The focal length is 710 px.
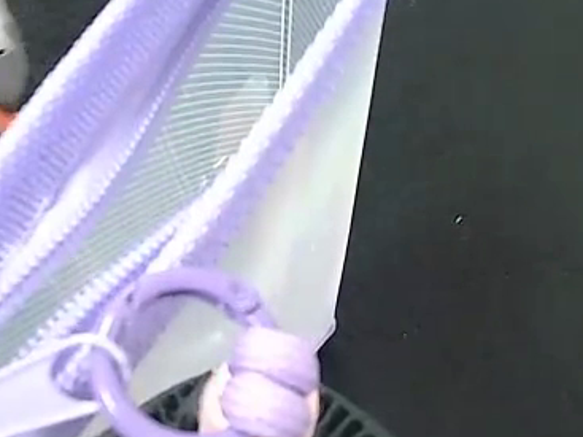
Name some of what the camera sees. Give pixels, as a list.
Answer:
- purple pouch (189, 172)

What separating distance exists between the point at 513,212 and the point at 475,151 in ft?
0.12

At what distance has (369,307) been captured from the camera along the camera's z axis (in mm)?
327

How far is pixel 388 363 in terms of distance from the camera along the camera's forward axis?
320 mm

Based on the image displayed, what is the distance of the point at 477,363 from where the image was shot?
32.7cm

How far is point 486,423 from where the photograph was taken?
31.8cm

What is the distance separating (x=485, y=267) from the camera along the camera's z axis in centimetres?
34.3

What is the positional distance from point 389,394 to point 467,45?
18.8 centimetres

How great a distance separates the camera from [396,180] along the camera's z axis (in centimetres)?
35.0

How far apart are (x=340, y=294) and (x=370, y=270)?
0.063 ft

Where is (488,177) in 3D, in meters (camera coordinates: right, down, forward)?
(0.099, -0.021, 0.359)

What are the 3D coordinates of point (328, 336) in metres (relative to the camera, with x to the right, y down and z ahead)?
(0.016, 0.053, 0.317)

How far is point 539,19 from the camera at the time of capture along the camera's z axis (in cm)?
39.4

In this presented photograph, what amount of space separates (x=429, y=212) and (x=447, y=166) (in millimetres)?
27

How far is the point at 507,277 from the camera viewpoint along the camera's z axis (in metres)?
0.34
